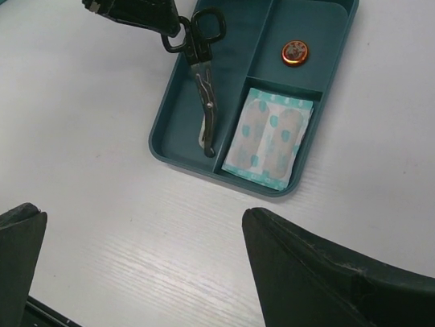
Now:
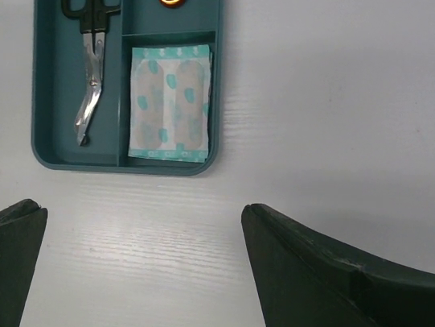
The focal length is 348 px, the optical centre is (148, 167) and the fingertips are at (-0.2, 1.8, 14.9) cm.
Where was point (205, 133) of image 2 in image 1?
[290, 168]
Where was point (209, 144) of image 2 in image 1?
[291, 178]
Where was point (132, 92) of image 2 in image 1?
[240, 120]
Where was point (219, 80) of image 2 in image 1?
[314, 130]
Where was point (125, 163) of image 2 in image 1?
[218, 172]
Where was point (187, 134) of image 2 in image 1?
[274, 165]
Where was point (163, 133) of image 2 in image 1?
[255, 159]
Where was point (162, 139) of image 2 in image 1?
[252, 163]
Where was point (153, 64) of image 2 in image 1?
[263, 104]
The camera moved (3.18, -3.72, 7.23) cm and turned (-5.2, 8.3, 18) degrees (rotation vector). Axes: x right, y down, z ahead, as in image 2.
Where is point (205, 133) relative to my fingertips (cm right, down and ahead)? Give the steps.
In image 1: (290, 168)
Lens distortion: small
Without the rotation = (290, 168) rotated by (5.2, -8.3, -18) degrees = (225, 103)
Parallax in y = 103 - 133 = -30 px
Pixels from centre = 103 - 167 = -64 px
Depth = (focal length * move down - pixels from centre * move ahead) / parallax = (348 * (-3.72) - (-64) * 7.23) / (-30) = (-1294.56 - (-462.72)) / (-30) = -831.84 / (-30) = 27.7 cm
Right of the camera = (x - centre x) * depth / focal length = (205 - 148) * 27.7 / 348 = 4.5 cm
Down from the camera = (y - centre y) * depth / focal length = (133 - 167) * 27.7 / 348 = -2.7 cm
Offset = (right, down, depth) - fingertips = (4.5, -2.7, 27.7) - (-0.2, 1.8, 14.9) = (4.7, -4.5, 12.8) cm
If I closed now, would that point be between the fingertips? no
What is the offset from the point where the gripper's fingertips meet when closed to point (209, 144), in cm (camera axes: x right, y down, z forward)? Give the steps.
In image 1: (291, 178)
Lens distortion: small
Without the rotation = (291, 178) rotated by (5.2, -8.3, -18) degrees = (228, 112)
Parallax in y = 112 - 144 = -32 px
Pixels from centre = 112 - 167 = -55 px
Depth = (focal length * move down - pixels from centre * move ahead) / parallax = (348 * (-3.72) - (-55) * 7.23) / (-32) = (-1294.56 - (-397.65)) / (-32) = -896.91 / (-32) = 28.0 cm
Right of the camera = (x - centre x) * depth / focal length = (209 - 148) * 28.0 / 348 = 4.9 cm
Down from the camera = (y - centre y) * depth / focal length = (144 - 167) * 28.0 / 348 = -1.9 cm
Offset = (right, down, depth) - fingertips = (4.9, -1.9, 28.0) - (-0.2, 1.8, 14.9) = (5.1, -3.7, 13.1) cm
If I closed now, would that point be between the fingertips? no
